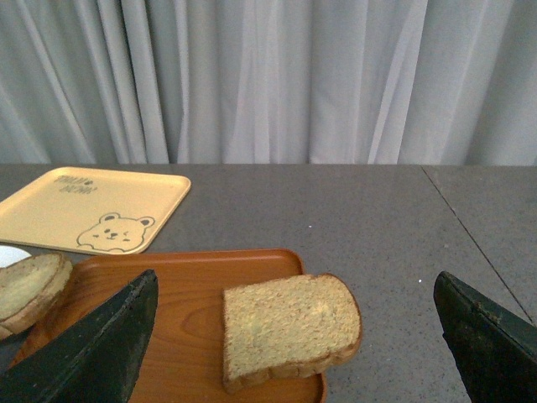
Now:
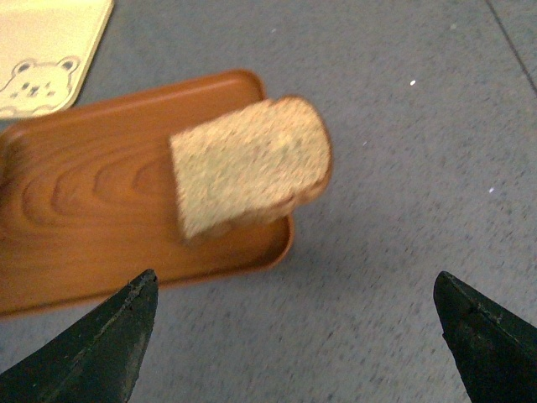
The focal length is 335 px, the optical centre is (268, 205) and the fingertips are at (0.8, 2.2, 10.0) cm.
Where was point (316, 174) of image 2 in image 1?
[349, 338]
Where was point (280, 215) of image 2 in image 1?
[316, 371]
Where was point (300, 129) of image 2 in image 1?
[336, 300]
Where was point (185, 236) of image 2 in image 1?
[229, 377]
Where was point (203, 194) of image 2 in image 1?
[249, 342]
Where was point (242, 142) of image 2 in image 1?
[286, 303]
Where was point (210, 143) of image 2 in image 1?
[258, 300]
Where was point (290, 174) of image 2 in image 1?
[327, 335]
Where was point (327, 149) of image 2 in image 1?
[358, 320]
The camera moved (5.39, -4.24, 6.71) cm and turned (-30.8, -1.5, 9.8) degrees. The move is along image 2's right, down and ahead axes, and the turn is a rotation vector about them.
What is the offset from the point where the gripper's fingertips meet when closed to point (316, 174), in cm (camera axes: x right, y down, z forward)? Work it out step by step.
In image 1: (349, 338)
Lens distortion: small
Without the rotation = (349, 338) rotated by (30.8, 1.5, -9.8) degrees = (360, 136)
Disparity in x = 360 − 316 = 44 px
Pixels from centre = 360 − 268 = 92 px
Depth = (focal length × move right − pixels from centre × move ahead) ÷ disparity = (335 × 5.39 − 92 × 6.71) ÷ 44 = (1805.65 − 617.32) ÷ 44 = 1188.33 ÷ 44 = 27.0 cm
Right of the camera = (x − centre x) × depth ÷ focal length = (316 − 268) × 27.0 ÷ 335 = 3.9 cm
Down from the camera = (y − centre y) × depth ÷ focal length = (174 − 205) × 27.0 ÷ 335 = -2.5 cm
Offset = (right, down, depth) − fingertips = (3.9, -2.5, 27.0) − (0.8, 2.2, 10.0) = (3.1, -4.7, 17.0) cm
Between the fingers? no
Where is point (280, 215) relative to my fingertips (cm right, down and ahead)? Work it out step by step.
In image 1: (316, 371)
Lens distortion: small
Without the rotation = (316, 371) rotated by (30.8, 1.5, -9.8) degrees = (330, 170)
Disparity in x = 330 − 280 = 50 px
Pixels from centre = 330 − 268 = 62 px
Depth = (focal length × move right − pixels from centre × move ahead) ÷ disparity = (335 × 5.39 − 62 × 6.71) ÷ 50 = (1805.65 − 416.02) ÷ 50 = 1389.63 ÷ 50 = 27.8 cm
Right of the camera = (x − centre x) × depth ÷ focal length = (280 − 268) × 27.8 ÷ 335 = 1.0 cm
Down from the camera = (y − centre y) × depth ÷ focal length = (215 − 205) × 27.8 ÷ 335 = 0.8 cm
Offset = (right, down, depth) − fingertips = (1.0, 0.8, 27.8) − (0.8, 2.2, 10.0) = (0.2, -1.4, 17.8) cm
Between the fingers? no
